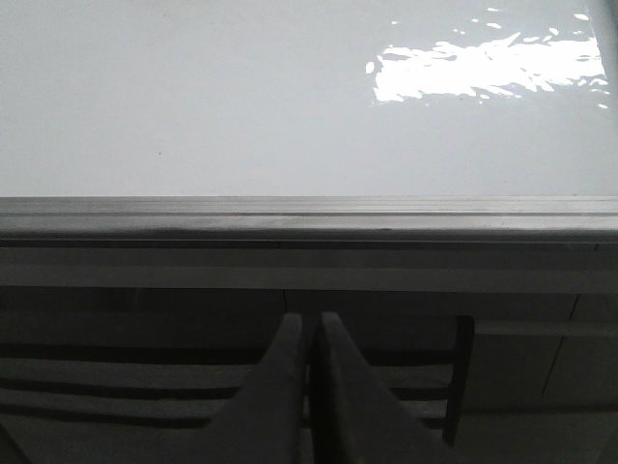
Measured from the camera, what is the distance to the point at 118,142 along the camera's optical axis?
260 mm

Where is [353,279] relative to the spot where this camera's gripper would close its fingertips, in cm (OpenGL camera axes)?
(2.5, -0.4, -14.4)

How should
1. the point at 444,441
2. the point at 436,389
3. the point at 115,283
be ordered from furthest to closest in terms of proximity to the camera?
1. the point at 444,441
2. the point at 436,389
3. the point at 115,283

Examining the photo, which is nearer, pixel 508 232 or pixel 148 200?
pixel 508 232

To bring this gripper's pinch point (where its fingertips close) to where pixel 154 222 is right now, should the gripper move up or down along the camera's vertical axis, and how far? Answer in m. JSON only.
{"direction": "up", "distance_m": 0.028}

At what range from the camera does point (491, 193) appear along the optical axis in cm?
23.7

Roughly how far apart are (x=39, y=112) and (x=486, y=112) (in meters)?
0.241

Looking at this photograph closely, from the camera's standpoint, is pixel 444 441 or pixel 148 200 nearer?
pixel 148 200

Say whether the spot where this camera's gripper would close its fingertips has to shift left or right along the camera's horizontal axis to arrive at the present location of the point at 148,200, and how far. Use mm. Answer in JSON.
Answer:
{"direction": "left", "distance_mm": 84}

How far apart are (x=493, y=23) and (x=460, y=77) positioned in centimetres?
3.4

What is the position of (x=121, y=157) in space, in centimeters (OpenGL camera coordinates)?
(-10.2, 3.0, -25.9)

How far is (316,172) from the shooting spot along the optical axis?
24.8cm

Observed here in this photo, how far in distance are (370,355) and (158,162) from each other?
0.690 ft

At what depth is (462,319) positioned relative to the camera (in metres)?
0.329

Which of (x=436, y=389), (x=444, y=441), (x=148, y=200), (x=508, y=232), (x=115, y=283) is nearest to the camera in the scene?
(x=508, y=232)

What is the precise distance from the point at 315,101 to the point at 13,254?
18.5cm

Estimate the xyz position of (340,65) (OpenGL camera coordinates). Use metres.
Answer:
(0.017, 0.079, -0.256)

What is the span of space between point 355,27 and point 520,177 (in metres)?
0.117

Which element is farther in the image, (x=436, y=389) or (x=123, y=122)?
(x=436, y=389)

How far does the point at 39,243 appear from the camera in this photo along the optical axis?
0.837 ft

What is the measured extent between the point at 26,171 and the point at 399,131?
7.95 inches

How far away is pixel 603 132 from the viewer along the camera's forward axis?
23.6 cm

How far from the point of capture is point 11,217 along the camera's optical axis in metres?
0.248

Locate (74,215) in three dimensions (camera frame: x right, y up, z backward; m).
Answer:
(-0.120, -0.001, -0.246)

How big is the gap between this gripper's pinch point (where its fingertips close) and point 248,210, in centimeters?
13.7

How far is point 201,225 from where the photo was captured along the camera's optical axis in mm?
242

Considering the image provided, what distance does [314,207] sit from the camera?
9.52 inches
